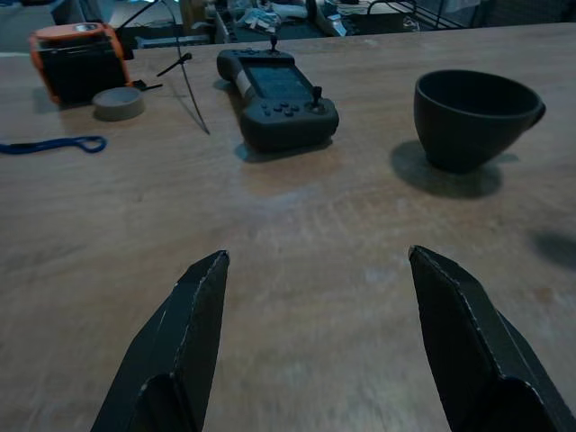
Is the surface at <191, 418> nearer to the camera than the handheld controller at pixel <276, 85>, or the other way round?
surface at <191, 418>
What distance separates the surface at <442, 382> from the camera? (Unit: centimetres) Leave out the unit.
8.4
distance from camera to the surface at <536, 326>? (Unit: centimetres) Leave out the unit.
22.3
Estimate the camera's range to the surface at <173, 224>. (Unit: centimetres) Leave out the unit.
28.2
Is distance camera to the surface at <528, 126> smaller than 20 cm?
No
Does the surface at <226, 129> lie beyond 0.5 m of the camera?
No
